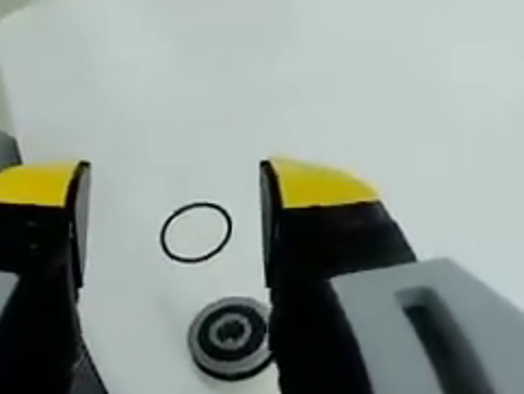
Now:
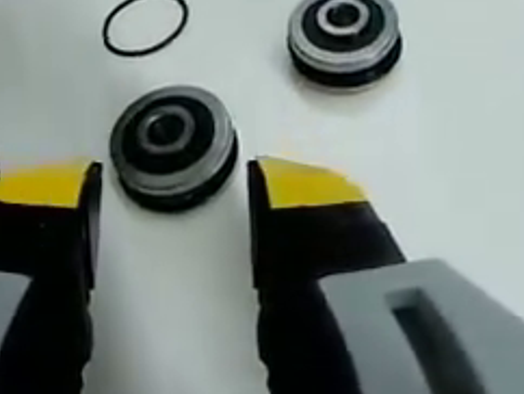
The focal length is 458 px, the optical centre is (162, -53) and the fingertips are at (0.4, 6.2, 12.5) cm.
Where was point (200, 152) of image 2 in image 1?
[255, 346]
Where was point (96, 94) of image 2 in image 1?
[163, 296]
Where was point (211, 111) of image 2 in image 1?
[261, 315]
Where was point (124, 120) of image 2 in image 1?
[196, 323]
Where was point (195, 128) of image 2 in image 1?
[252, 331]
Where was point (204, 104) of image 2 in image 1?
[256, 311]
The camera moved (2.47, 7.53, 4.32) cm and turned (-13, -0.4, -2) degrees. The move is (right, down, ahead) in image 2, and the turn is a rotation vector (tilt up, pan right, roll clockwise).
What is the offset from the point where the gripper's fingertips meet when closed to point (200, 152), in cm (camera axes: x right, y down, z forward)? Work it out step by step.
In image 1: (255, 346)
Lens distortion: too large to triangulate
Estimated depth ≈ 13.1 cm
Right of the camera ≈ 1.2 cm
Down from the camera ≈ 6.3 cm
Offset = (right, down, depth) - fingertips = (1.2, 6.3, 13.1) - (0.4, 6.2, 12.5) = (0.8, 0.1, 0.6) cm
If I closed now, would that point be between the fingertips? maybe
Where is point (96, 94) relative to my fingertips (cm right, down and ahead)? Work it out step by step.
In image 1: (163, 296)
Lens distortion: large, but it mostly cancels out here
Corrected for the turn = (163, 296) rotated by (13, 0.4, 2) degrees = (157, 154)
Shift in x = 157 - 96 = 61 px
Pixels from centre = 157 - 162 = -5 px
Depth = (focal length * move right - pixels from centre * move ahead) / shift = (458 * 2.47 - (-5) * 4.32) / 61 = (1131.26 - (-21.6)) / 61 = 1152.86 / 61 = 18.9 cm
Right of the camera ≈ -2.8 cm
Down from the camera ≈ 6.3 cm
Offset = (right, down, depth) - fingertips = (-2.8, 6.3, 18.9) - (0.4, 6.2, 12.5) = (-3.2, 0.1, 6.4) cm
If I closed now, would that point be between the fingertips? no
